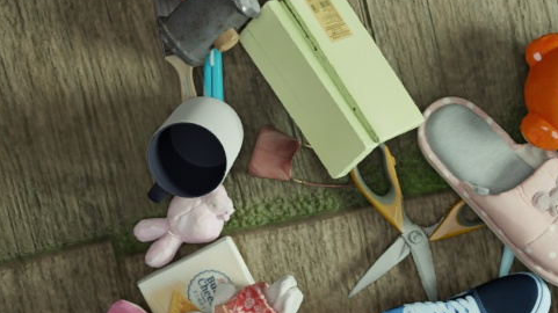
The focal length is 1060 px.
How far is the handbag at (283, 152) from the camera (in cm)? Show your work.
Endpoints: (248, 160), (345, 185)
Actual size ≈ 10.5 cm
Apparent size = √((345 − 248)² + (185 − 160)²) = 100 px
Distance = focal length × actual size ÷ apparent size = 1060 × 10.5 ÷ 100 = 111.3 cm
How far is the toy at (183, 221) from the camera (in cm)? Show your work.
Endpoints: (137, 239), (228, 193)
Actual size ≈ 10.5 cm
Apparent size = √((228 − 137)² + (239 − 193)²) = 102 px
Distance = focal length × actual size ÷ apparent size = 1060 × 10.5 ÷ 102 = 109.1 cm
